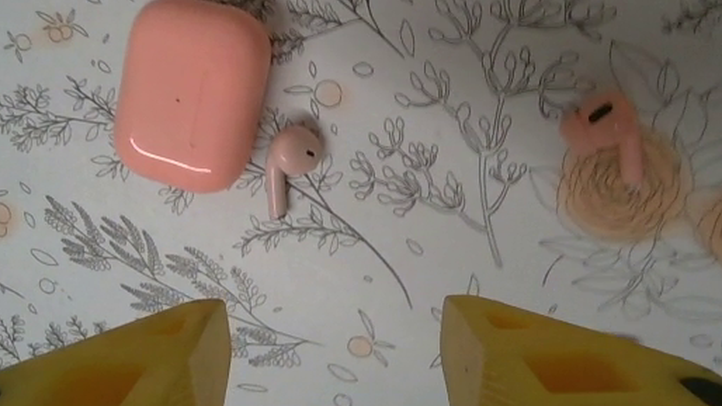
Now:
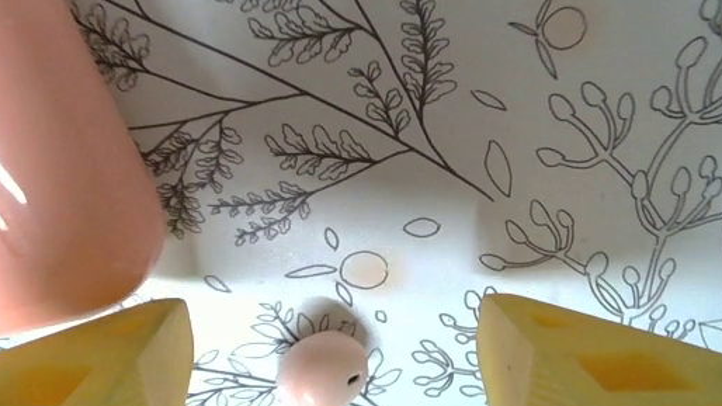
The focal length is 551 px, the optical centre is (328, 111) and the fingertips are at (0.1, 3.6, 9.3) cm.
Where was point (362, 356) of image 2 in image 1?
[320, 151]
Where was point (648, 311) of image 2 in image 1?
[496, 152]
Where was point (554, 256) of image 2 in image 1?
[438, 101]
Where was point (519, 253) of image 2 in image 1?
[417, 96]
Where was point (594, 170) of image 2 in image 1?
[461, 46]
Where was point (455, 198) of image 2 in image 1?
[383, 53]
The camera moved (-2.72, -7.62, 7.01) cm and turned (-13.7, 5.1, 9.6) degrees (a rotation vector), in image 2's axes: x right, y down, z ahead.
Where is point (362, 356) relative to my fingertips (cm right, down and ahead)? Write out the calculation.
In image 1: (320, 151)
Lens distortion: small
With the camera's turn undone = (320, 151) rotated by (13.7, -5.1, -9.6) degrees = (266, 24)
Parallax in y = 24 - 356 = -332 px
Pixels from centre = 24 - 111 = -87 px
Depth = (focal length × move down - pixels from centre × move ahead) / parallax = (551 × (-7.62) - (-87) × 7.01) / (-332) = (-4198.62 - (-609.87)) / (-332) = -3588.75 / (-332) = 10.8 cm
Right of the camera = (x - centre x) × depth / focal length = (362 - 328) × 10.8 / 551 = 0.7 cm
Down from the camera = (y - centre y) × depth / focal length = (356 - 111) × 10.8 / 551 = 4.8 cm
Offset = (right, down, depth) - fingertips = (0.7, 4.8, 10.8) - (0.1, 3.6, 9.3) = (0.6, 1.2, 1.5) cm
Would the fingertips close on that exact spot? maybe
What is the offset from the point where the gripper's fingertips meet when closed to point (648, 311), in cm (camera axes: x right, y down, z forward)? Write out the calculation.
In image 1: (496, 152)
Lens distortion: small
With the camera's turn undone = (496, 152) rotated by (13.7, -5.1, -9.6) degrees = (439, -4)
Parallax in y = -4 - 311 = -315 px
Pixels from centre = -4 - 111 = -115 px
Depth = (focal length × move down - pixels from centre × move ahead) / parallax = (551 × (-7.62) - (-115) × 7.01) / (-315) = (-4198.62 - (-806.15)) / (-315) = -3392.47 / (-315) = 10.8 cm
Right of the camera ≈ 6.4 cm
Down from the camera ≈ 4.0 cm
Offset = (right, down, depth) - fingertips = (6.4, 4.0, 10.8) - (0.1, 3.6, 9.3) = (6.3, 0.4, 1.5) cm
Would the fingertips close on that exact spot? no
